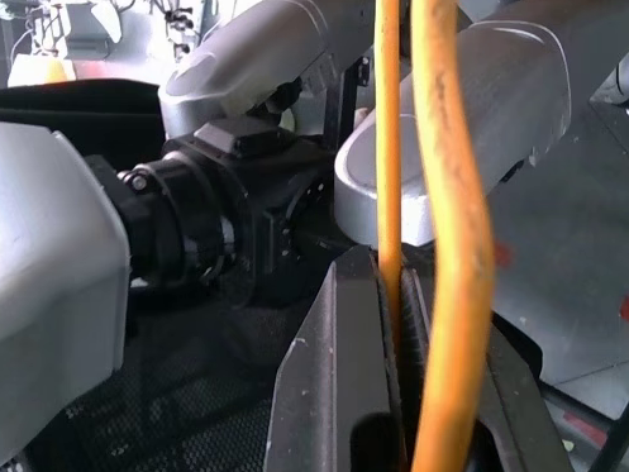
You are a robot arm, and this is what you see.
The range offset of point [244, 51] beyond point [304, 346] is 299 millimeters.
Point [354, 12] has a depth from the camera of 447 millimeters.
distance from point [354, 12] to point [582, 247] is roughly 616 millimeters
The camera sees point [480, 449] at a depth of 62 millimeters.
The Euclidean distance from point [310, 32] to point [320, 41] measures 13 millimeters.
